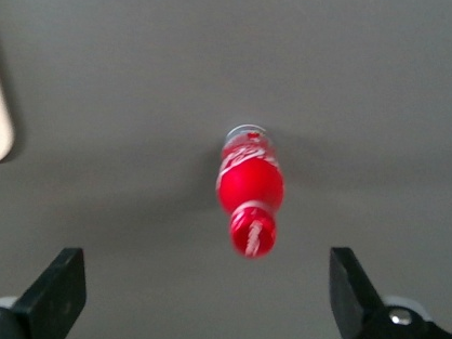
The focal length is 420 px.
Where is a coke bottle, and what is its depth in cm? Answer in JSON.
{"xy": [251, 181], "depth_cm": 28.0}
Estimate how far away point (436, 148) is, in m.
0.41
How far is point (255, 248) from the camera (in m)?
0.24
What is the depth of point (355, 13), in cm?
38.9
